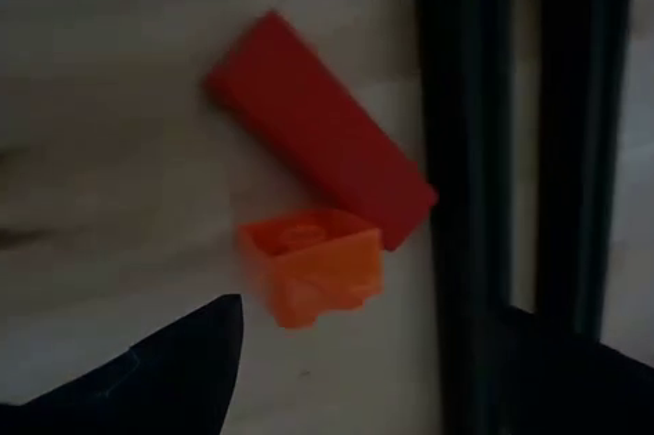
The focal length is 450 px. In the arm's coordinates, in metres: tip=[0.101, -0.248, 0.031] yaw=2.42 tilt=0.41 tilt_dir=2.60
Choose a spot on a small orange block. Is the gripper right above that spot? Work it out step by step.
Small orange block: pixel (310, 249)
Going straight down, the gripper lands at: (344, 294)
Gap right in the image ≈ -0.009 m
Gap up in the image ≈ 0.013 m
Image right, in the arm's axes = (cos(yaw), sin(yaw)) = (cos(2.42), sin(2.42)) = (-0.751, 0.661)
Image up, in the arm's axes = (-sin(yaw), cos(yaw)) = (-0.661, -0.751)
Move = gap right × image right + gap up × image up = -0.009 × (-0.751, 0.661) + 0.013 × (-0.661, -0.751) = (-0.002, -0.016) m
Goal = tip + move = (0.101, -0.248) + (-0.002, -0.016) = (0.099, -0.264) m
Length of the move = √((-0.002)² + (-0.016)²) = 0.016 m
Lined up (within 0.02 m)? 0.016 < 0.02, so yes
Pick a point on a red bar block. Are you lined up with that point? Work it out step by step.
Red bar block: pixel (270, 82)
Going straight down, the gripper lands at: (344, 294)
Gap right in the image ≈ -0.013 m
Gap up in the image ≈ 0.054 m
Image right, in the arm's axes = (cos(yaw), sin(yaw)) = (cos(2.42), sin(2.42)) = (-0.751, 0.661)
Image up, in the arm's axes = (-sin(yaw), cos(yaw)) = (-0.661, -0.751)
Move = gap right × image right + gap up × image up = -0.013 × (-0.751, 0.661) + 0.054 × (-0.661, -0.751) = (-0.026, -0.049) m
Goal = tip + move = (0.101, -0.248) + (-0.026, -0.049) = (0.075, -0.297) m
Length of the move = √((-0.026)² + (-0.049)²) = 0.055 m
Lined up (within 0.02 m)? 0.055 ≥ 0.02, so no
